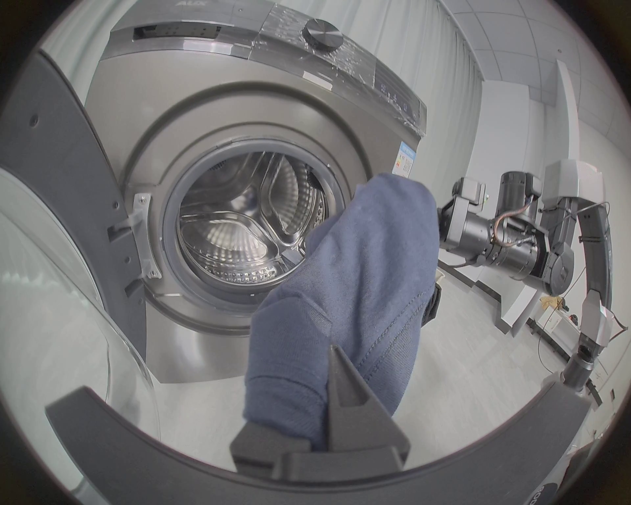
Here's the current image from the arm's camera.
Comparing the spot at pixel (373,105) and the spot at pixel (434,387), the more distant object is the spot at pixel (434,387).
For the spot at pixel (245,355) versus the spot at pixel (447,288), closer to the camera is the spot at pixel (245,355).
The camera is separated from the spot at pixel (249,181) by 46.2 cm.
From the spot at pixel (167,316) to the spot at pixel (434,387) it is 93.8 cm.
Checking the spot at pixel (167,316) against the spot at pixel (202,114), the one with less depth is the spot at pixel (202,114).
